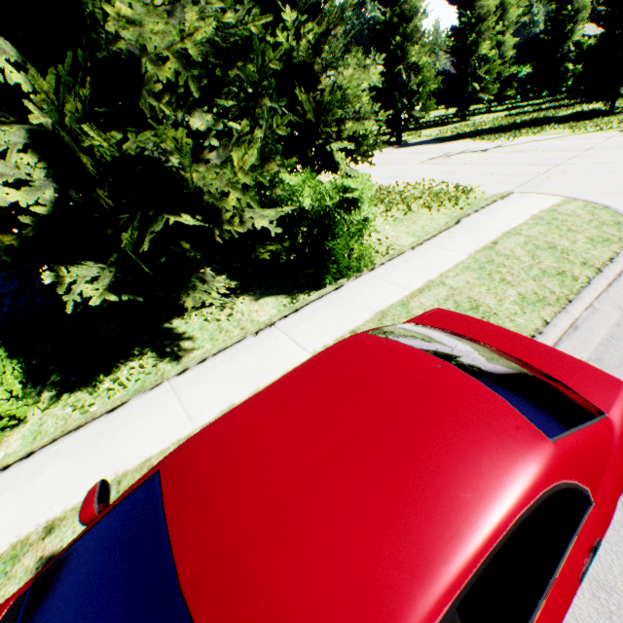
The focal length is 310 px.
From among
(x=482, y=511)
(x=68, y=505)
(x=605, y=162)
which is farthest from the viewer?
(x=605, y=162)

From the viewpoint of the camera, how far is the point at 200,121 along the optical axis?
477cm

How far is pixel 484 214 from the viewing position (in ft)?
25.9

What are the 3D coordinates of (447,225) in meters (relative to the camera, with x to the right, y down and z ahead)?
(3.36, -2.13, 7.70)

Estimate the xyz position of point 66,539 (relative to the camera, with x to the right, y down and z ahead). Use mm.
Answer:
(-2252, 2100, 2865)

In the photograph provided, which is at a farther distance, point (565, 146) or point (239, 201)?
point (565, 146)

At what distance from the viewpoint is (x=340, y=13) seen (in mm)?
8656

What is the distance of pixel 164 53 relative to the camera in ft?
11.3

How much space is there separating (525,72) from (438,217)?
43.0 m

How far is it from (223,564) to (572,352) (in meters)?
4.50

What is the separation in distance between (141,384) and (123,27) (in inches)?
175

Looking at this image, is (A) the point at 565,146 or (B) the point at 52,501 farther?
(A) the point at 565,146

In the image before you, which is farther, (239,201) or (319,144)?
(319,144)

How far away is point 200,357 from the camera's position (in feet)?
15.9

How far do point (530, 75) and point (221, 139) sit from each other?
4255 centimetres

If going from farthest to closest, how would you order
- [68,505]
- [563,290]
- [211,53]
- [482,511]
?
[563,290] → [211,53] → [68,505] → [482,511]

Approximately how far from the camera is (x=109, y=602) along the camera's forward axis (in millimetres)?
1335

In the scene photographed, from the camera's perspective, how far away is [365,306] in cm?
530

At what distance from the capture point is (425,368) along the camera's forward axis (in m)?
1.90

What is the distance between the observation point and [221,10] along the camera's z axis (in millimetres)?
9055

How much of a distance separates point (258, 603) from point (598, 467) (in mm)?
1806

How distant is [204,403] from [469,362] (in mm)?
3233

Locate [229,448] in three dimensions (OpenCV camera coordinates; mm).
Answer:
(-431, 717, 1634)
